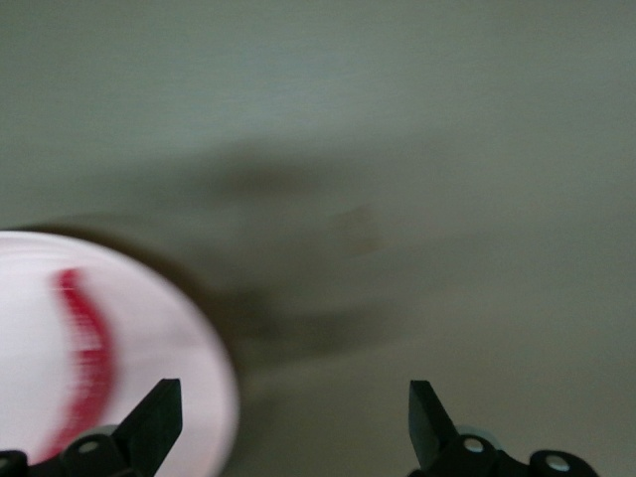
How far must the end effector move forward until its tips are level with the plate at (149, 328)? (Unit: inches) Return JSON.

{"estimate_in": 2.2}

sideways and vertical correction to aim the gripper at the plate at (149, 328)? (Unit: inches) Return JSON. Use signs: + is right and up.

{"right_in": -3.5, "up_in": 0.3}

How far in front of the tool tip does the slim curved red chili pepper at (84, 348) sit along the approach axis, ignoring sideways offset? (Unit: inches) Return JSON.

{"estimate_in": 2.1}

How far should you strafe to line up with the slim curved red chili pepper at (84, 348)? (Unit: inches) Return JSON. Positive means right.

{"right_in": -4.9}

